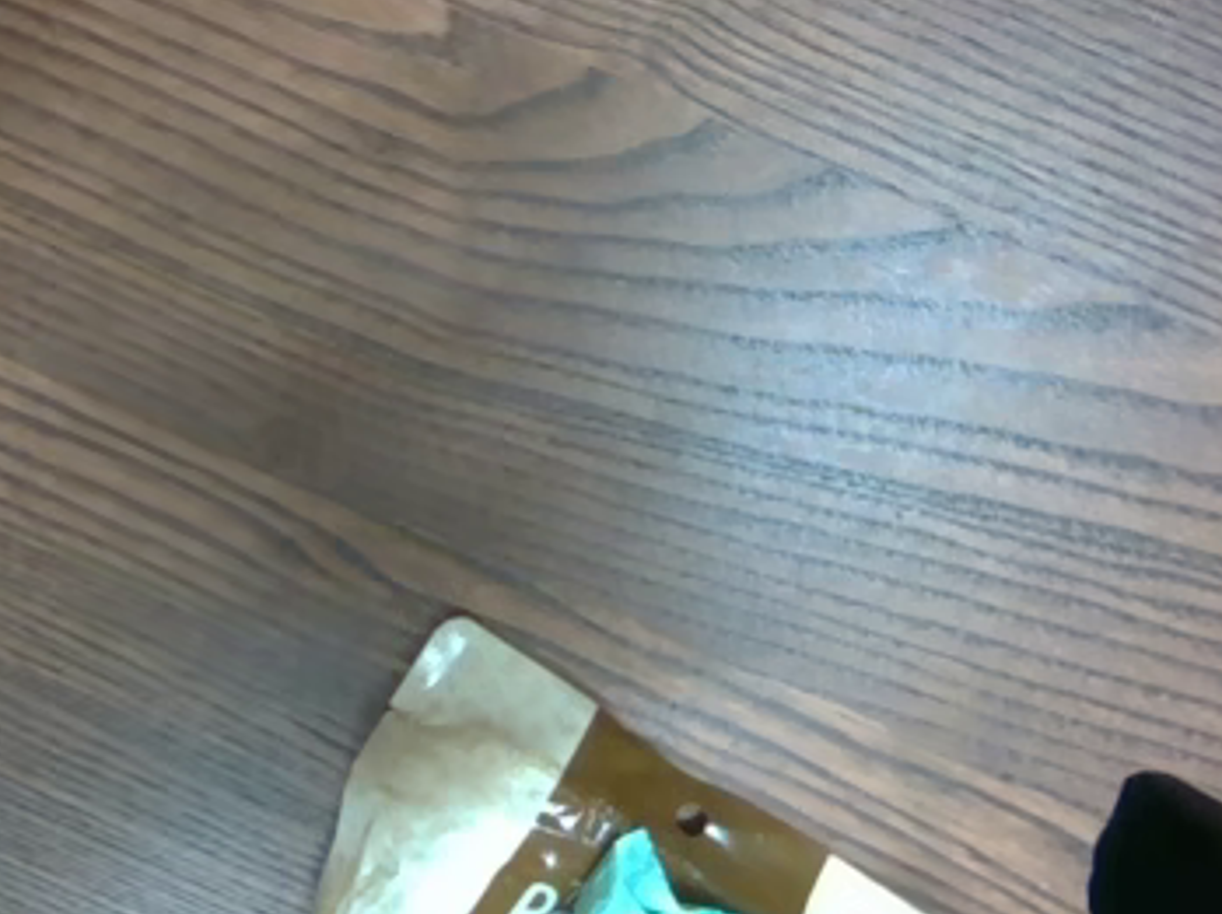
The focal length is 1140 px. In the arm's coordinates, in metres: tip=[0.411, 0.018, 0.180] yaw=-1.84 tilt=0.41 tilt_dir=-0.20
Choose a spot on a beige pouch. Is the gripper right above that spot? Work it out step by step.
Beige pouch: at (509, 779)
Going straight down, the gripper lands at: (526, 533)
Gap right in the picture ≈ -0.003 m
Gap up in the picture ≈ -0.056 m
Picture right, in the arm's axes = (cos(yaw), sin(yaw)) = (cos(-1.84), sin(-1.84)) = (-0.266, -0.964)
Picture up, in the arm's axes = (-sin(yaw), cos(yaw)) = (0.964, -0.266)
Move = gap right · picture right + gap up · picture up = -0.003 · (-0.266, -0.964) + (-0.056) · (0.964, -0.266) = (-0.053, 0.018) m
Goal = tip + move = (0.411, 0.018) + (-0.053, 0.018) = (0.358, 0.036) m
Distance to move = √((-0.053)² + 0.018²) = 0.056 m
Lined up (within 0.02 m)? 0.056 ≥ 0.02, so no
